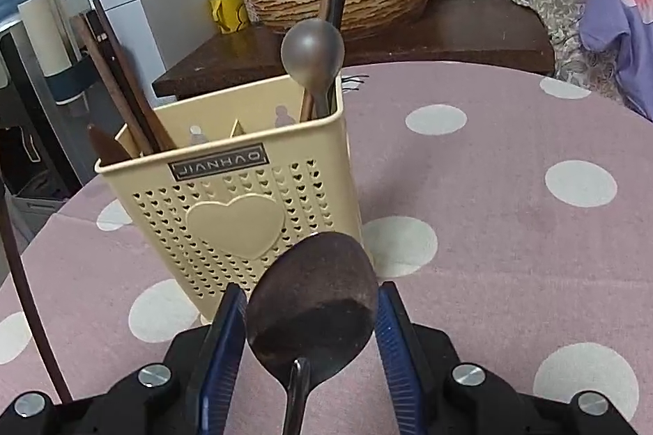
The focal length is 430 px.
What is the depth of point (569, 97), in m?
0.446
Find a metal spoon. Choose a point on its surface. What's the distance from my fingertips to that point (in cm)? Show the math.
Where the fingertips would meet: at (314, 304), depth ≈ 12.9 cm
Metal spoon: at (311, 45), depth ≈ 22.9 cm
Forward = object depth - fingertip depth = 22.9 - 12.9 = 10.0 cm
Right of the fingertips ≈ -0.1 cm
Down from the fingertips ≈ -11.4 cm
Total distance = √(forward² + right² + down²) = √(10.0² + (-0.1)² + (-11.4)²) = 15.2 cm
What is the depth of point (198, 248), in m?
0.253
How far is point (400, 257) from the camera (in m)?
0.320
